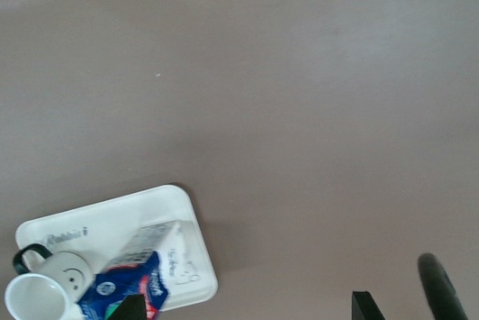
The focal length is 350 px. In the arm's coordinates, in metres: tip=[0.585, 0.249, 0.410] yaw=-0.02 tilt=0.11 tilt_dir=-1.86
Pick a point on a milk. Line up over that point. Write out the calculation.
Milk: at (125, 282)
Going straight down, the gripper lands at: (270, 151)
Offset right in the picture ~ -0.174 m
Offset up in the picture ~ -0.130 m
Picture right, in the arm's axes = (cos(yaw), sin(yaw)) = (cos(-0.02), sin(-0.02)) = (1.000, -0.020)
Picture up, in the arm's axes = (-sin(yaw), cos(yaw)) = (0.020, 1.000)
Move = offset right * picture right + offset up * picture up = -0.174 * (1.000, -0.020) + (-0.130) * (0.020, 1.000) = (-0.177, -0.127) m
Goal = tip + move = (0.585, 0.249) + (-0.177, -0.127) = (0.408, 0.122) m
Distance to move = sqrt((-0.177)**2 + (-0.127)**2) = 0.218 m
Lined up before the move (within 0.02 m)? 0.218 >= 0.02, so no
